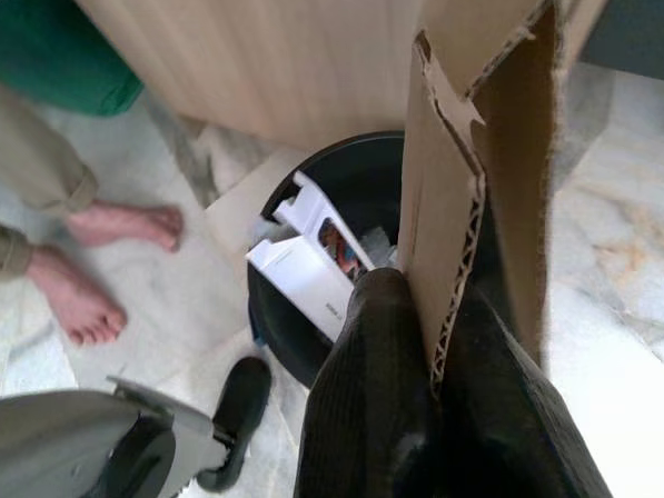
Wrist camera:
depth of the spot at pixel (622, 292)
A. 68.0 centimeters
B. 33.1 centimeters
A
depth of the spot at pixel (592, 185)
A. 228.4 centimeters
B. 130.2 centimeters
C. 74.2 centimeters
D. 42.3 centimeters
C
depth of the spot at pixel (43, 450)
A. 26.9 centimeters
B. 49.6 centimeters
A
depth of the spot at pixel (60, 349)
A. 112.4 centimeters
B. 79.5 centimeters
B
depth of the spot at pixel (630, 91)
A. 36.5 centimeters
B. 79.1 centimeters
B
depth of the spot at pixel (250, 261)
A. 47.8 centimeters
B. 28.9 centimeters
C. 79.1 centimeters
A
